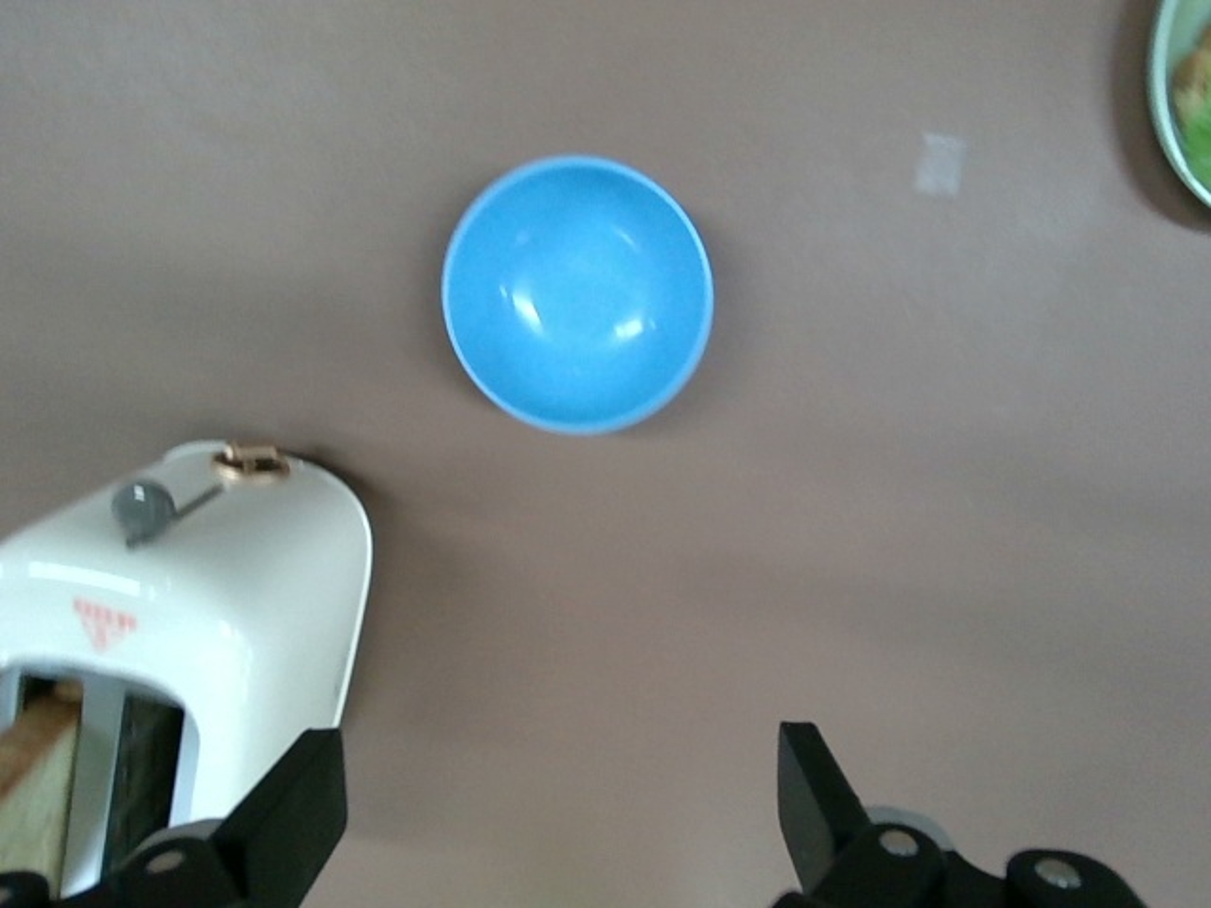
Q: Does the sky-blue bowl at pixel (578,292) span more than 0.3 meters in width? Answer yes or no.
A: No.
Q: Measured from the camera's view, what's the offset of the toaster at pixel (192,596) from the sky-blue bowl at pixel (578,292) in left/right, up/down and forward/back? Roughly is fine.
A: Left 0.15 meters, down 0.15 meters, back 0.11 meters.
